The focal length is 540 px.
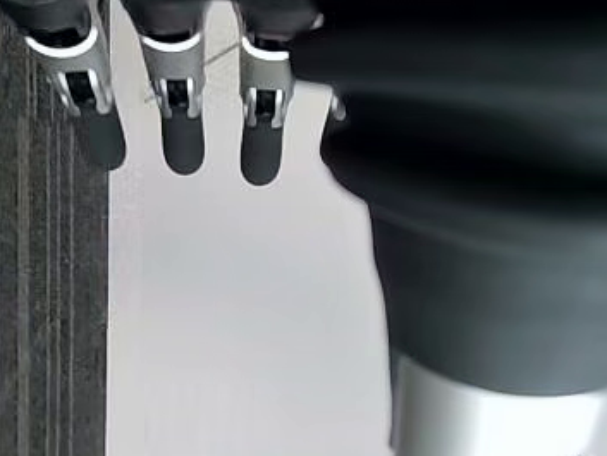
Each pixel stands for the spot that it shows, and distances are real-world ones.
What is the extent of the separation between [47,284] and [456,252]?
64.7cm

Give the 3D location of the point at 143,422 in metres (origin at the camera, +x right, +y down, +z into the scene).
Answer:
(-0.181, 0.219, 0.569)

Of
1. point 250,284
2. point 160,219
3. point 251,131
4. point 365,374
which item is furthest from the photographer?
point 160,219

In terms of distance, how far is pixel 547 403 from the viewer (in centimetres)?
5.0

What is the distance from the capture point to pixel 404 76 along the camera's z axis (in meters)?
0.05

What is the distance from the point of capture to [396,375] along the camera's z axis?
0.06m

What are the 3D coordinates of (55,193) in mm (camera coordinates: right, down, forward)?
(-298, -40, 623)

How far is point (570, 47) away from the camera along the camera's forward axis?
0.04 meters

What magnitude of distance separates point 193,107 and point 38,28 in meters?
0.06

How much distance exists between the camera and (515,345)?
0.05m

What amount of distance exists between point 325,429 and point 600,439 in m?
0.17

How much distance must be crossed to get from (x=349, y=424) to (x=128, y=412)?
0.38 meters

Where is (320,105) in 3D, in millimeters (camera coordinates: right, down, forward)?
(10, -82, 372)

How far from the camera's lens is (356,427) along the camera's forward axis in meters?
0.32

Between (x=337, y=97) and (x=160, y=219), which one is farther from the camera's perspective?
(x=160, y=219)

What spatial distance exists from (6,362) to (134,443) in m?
0.17

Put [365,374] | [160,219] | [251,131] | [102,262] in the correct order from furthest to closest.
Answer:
1. [102,262]
2. [160,219]
3. [365,374]
4. [251,131]

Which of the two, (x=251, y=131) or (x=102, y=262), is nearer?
(x=251, y=131)

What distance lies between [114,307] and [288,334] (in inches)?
13.54

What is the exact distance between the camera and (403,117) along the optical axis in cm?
5.3

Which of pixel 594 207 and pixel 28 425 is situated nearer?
pixel 594 207

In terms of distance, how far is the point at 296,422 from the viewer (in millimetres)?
369

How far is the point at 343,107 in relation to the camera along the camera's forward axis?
0.188ft
